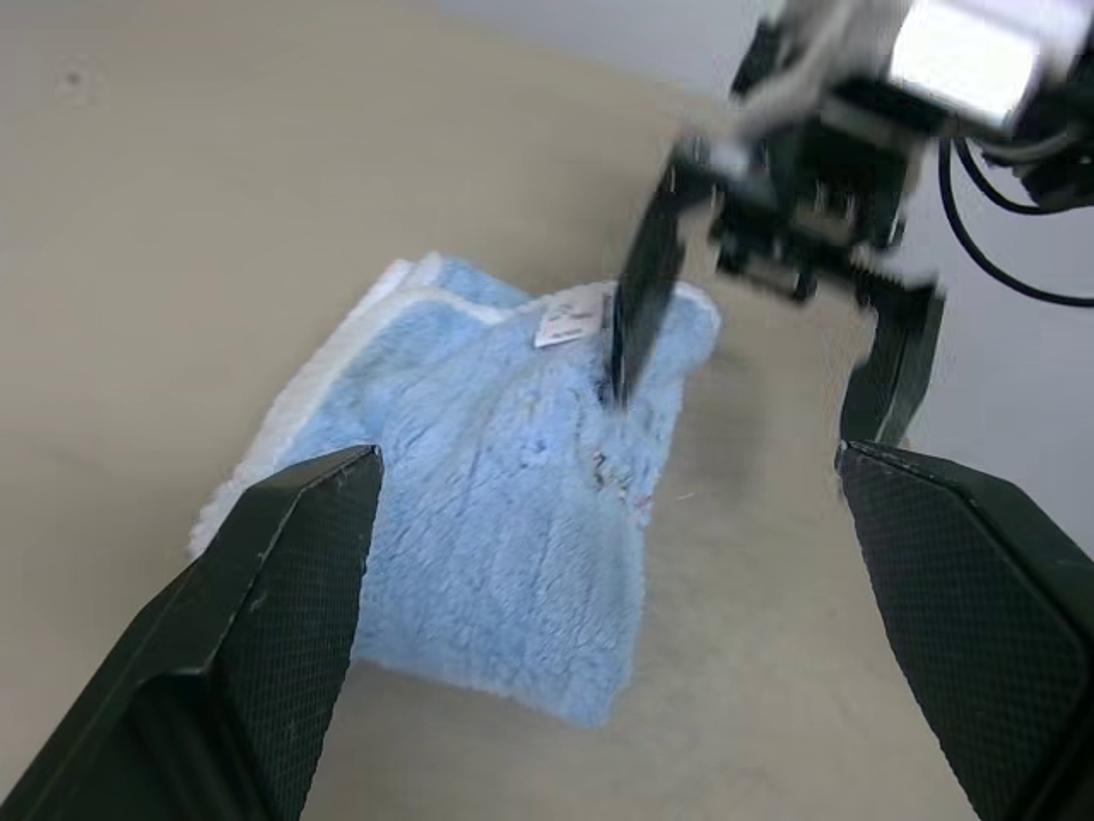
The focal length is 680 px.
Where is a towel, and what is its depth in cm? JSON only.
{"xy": [498, 548], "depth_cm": 15.8}
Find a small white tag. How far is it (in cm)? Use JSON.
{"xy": [568, 318], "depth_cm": 21.2}
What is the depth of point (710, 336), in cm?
23.2
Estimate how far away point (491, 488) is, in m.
0.17
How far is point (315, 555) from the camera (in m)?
0.08
